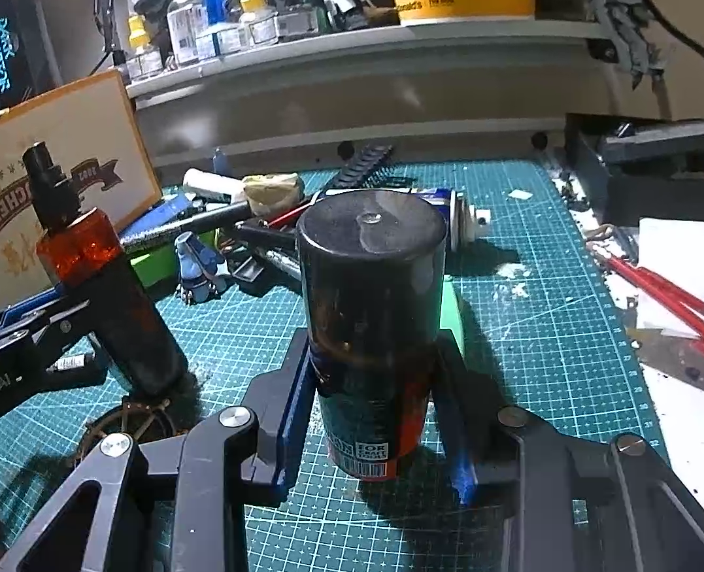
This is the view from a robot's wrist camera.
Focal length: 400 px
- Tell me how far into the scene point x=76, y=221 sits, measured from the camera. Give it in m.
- 0.150 m
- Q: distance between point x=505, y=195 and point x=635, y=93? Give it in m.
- 0.242 m
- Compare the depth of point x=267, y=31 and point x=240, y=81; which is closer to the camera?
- point x=267, y=31
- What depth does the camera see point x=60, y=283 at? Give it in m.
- 0.148 m
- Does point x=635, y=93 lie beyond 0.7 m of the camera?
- no
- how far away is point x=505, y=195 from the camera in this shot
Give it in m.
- 0.312 m
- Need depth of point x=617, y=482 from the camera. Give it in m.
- 0.058 m
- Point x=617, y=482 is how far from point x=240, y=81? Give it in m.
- 0.529 m
